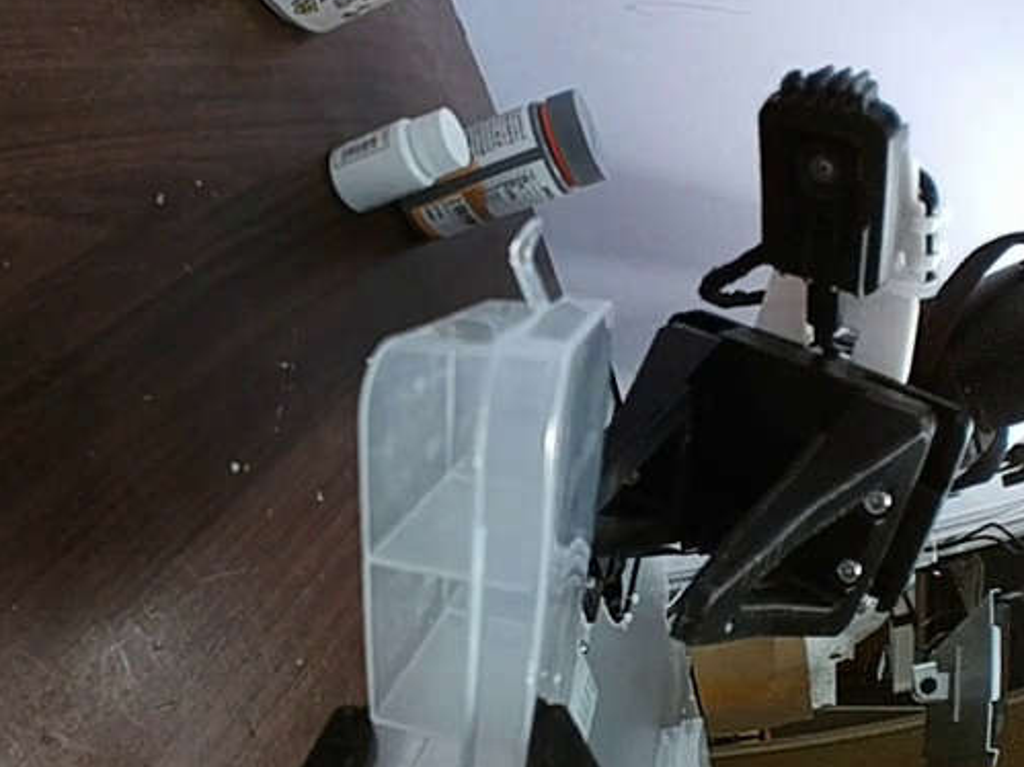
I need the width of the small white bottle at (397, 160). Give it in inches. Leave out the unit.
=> 1.2
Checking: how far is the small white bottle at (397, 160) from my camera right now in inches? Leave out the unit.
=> 11.5
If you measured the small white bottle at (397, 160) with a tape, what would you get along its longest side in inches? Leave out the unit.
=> 2.5
